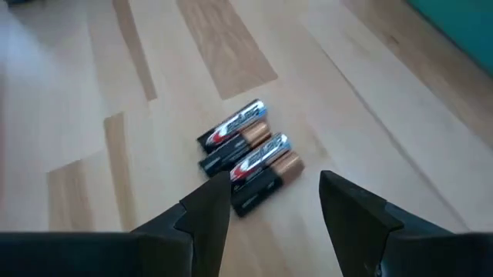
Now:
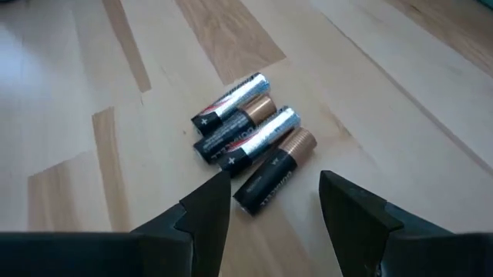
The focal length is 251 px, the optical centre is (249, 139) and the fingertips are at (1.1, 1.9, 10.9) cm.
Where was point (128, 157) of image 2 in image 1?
[136, 161]
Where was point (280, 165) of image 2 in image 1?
[271, 181]
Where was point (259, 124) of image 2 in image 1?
[256, 147]
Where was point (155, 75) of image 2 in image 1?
[161, 85]
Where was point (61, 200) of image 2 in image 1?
[77, 195]
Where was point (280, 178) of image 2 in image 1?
[269, 193]
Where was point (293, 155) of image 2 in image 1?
[283, 174]
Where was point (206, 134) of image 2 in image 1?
[210, 153]
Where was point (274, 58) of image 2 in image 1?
[268, 78]
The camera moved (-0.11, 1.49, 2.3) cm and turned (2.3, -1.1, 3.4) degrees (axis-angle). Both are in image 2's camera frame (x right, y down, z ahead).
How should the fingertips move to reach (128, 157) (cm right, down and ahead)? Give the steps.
Match in image 1: (136, 161)
Lens distortion: small
Without the rotation = (136, 161) rotated by (-2.3, 1.1, -3.4) degrees = (143, 177)
Parallax in y = 177 − 157 = 20 px
Pixels from centre = 177 − 139 = 38 px
Depth = (focal length × move down − pixels from centre × move ahead) ÷ parallax = (251 × 1.49 − 38 × 2.3) ÷ 20 = (373.99 − 87.4) ÷ 20 = 286.59 ÷ 20 = 14.3 cm
Right of the camera = (x − centre x) × depth ÷ focal length = (128 − 249) × 14.3 ÷ 251 = -6.9 cm
Down from the camera = (y − centre y) × depth ÷ focal length = (157 − 139) × 14.3 ÷ 251 = 1.0 cm
From the fingertips = (right, down, depth) − fingertips = (-6.9, 1.0, 14.3) − (1.1, 1.9, 10.9) = (-8.0, -0.9, 3.4) cm
Between the fingers? no
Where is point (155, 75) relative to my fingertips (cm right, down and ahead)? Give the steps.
Match in image 1: (161, 85)
Lens distortion: small
Without the rotation = (161, 85) rotated by (-2.3, 1.1, -3.4) degrees = (164, 101)
Parallax in y = 101 − 75 = 26 px
Pixels from centre = 101 − 139 = -38 px
Depth = (focal length × move down − pixels from centre × move ahead) ÷ parallax = (251 × 1.49 − (-38) × 2.3) ÷ 26 = (373.99 − (-87.4)) ÷ 26 = 461.39 ÷ 26 = 17.7 cm
Right of the camera = (x − centre x) × depth ÷ focal length = (155 − 249) × 17.7 ÷ 251 = -6.6 cm
Down from the camera = (y − centre y) × depth ÷ focal length = (75 − 139) × 17.7 ÷ 251 = -4.5 cm
From the fingertips = (right, down, depth) − fingertips = (-6.6, -4.5, 17.7) − (1.1, 1.9, 10.9) = (-7.7, -6.4, 6.8) cm
Between the fingers? no
